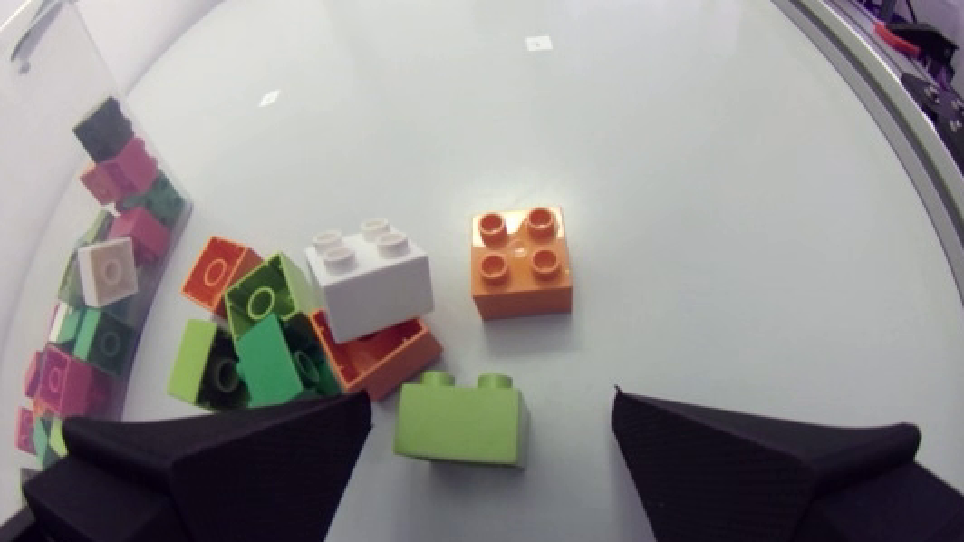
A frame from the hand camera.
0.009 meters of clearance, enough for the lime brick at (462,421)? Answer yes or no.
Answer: No.
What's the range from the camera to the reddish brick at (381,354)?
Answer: 0.126 meters.
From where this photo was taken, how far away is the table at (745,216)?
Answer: 0.145 meters.
